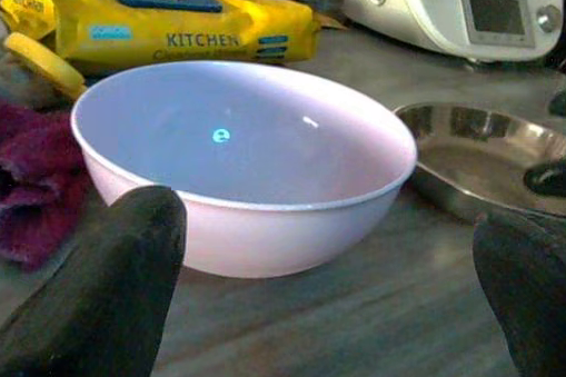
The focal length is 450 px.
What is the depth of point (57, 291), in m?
0.062
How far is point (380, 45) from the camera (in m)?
0.597
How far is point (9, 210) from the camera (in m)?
0.185
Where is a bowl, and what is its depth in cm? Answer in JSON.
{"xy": [285, 162], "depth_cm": 25.0}
